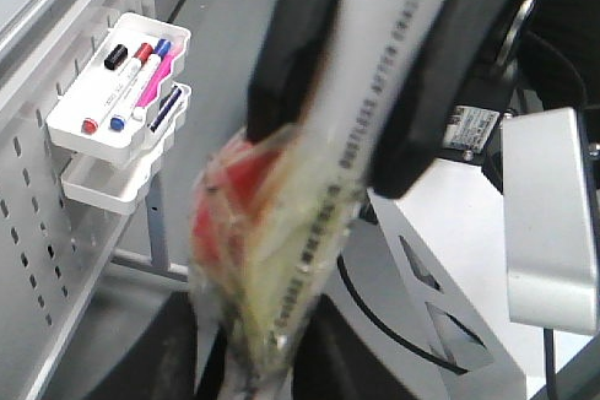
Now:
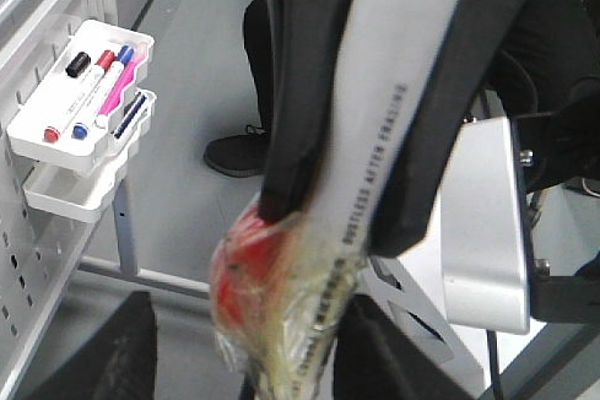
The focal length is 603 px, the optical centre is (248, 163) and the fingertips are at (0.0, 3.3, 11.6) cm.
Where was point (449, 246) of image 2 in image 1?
[514, 241]
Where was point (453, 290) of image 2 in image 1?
[517, 286]
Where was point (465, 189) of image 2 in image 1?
[529, 181]
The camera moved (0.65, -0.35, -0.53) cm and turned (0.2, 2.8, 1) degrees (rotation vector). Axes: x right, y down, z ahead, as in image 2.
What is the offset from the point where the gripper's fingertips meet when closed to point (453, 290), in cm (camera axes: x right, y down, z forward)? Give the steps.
Same point in image 1: (517, 286)
Lens distortion: small
Corrected for the turn = (517, 286) rotated by (-0.2, -2.8, -1) degrees = (485, 281)
Disparity in x = 485 - 453 = 32 px
Pixels from centre = 485 - 248 = 237 px
Depth = (focal length * move right - pixels from centre * move ahead) / disparity = (603 * 0.65 - 237 * (-0.53)) / 32 = (391.95 - (-125.61)) / 32 = 517.56 / 32 = 16.2 cm
Right of the camera = (x - centre x) * depth / focal length = (453 - 248) * 16.2 / 603 = 5.5 cm
Down from the camera = (y - centre y) * depth / focal length = (290 - 163) * 16.2 / 603 = 3.4 cm
Offset = (right, down, depth) - fingertips = (5.5, 3.4, 16.2) - (0.0, 3.3, 11.6) = (5.5, 0.1, 4.6) cm
If I closed now, would that point be between the fingertips? no
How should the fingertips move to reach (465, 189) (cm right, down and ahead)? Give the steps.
Same point in image 1: (529, 181)
Lens distortion: small
Corrected for the turn = (529, 181) rotated by (-0.2, -2.8, -1) degrees = (494, 178)
Disparity in x = 494 - 465 = 29 px
Pixels from centre = 494 - 248 = 246 px
Depth = (focal length * move right - pixels from centre * move ahead) / disparity = (603 * 0.65 - 246 * (-0.53)) / 29 = (391.95 - (-130.38)) / 29 = 522.33 / 29 = 18.0 cm
Right of the camera = (x - centre x) * depth / focal length = (465 - 248) * 18.0 / 603 = 6.5 cm
Down from the camera = (y - centre y) * depth / focal length = (189 - 163) * 18.0 / 603 = 0.8 cm
Offset = (right, down, depth) - fingertips = (6.5, 0.8, 18.0) - (0.0, 3.3, 11.6) = (6.5, -2.5, 6.4) cm
If I closed now, would that point be between the fingertips? no
